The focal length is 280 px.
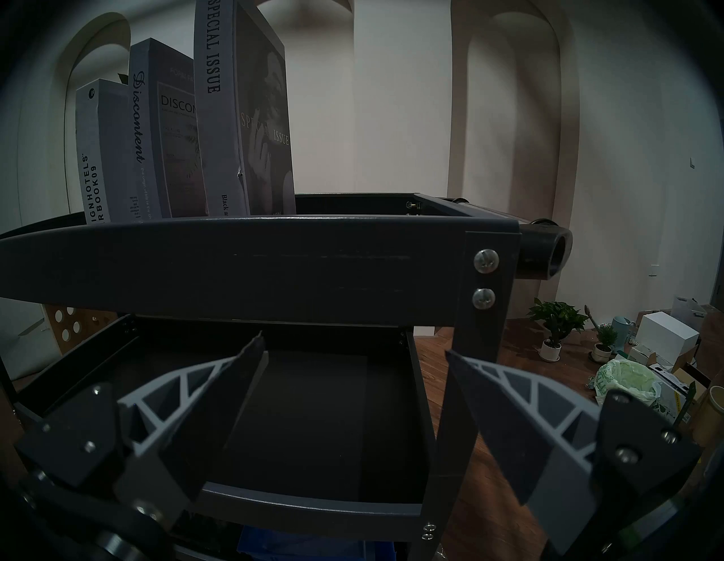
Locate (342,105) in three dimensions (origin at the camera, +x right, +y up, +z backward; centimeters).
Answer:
(-8.5, 98.2, -146.4)

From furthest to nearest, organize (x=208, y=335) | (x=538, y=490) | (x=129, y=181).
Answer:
(x=208, y=335)
(x=129, y=181)
(x=538, y=490)

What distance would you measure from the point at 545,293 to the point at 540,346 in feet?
1.33

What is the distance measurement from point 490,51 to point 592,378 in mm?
1884

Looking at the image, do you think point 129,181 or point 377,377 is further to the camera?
point 377,377

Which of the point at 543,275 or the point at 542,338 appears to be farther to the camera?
the point at 542,338

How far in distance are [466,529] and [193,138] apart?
3.719 ft

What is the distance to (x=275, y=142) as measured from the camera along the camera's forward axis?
316mm

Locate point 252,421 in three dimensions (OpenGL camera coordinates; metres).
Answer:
(-0.160, -0.216, -0.400)

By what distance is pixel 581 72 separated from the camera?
121.4cm

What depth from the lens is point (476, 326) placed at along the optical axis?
144 mm

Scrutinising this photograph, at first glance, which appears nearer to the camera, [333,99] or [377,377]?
[377,377]

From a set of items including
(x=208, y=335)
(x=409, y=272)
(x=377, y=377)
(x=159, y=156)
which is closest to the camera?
(x=409, y=272)

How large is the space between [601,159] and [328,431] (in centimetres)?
201.7

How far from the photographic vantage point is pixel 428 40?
120.0 cm

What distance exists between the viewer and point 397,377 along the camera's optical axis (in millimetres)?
480

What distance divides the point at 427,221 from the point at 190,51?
1.82 metres

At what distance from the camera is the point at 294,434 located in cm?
37.5

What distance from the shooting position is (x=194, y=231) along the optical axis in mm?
136

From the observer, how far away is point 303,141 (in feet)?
5.00

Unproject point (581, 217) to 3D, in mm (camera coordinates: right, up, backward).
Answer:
(1340, 377, -1475)

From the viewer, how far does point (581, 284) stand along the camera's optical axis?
1609mm

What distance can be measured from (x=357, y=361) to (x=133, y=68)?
540mm
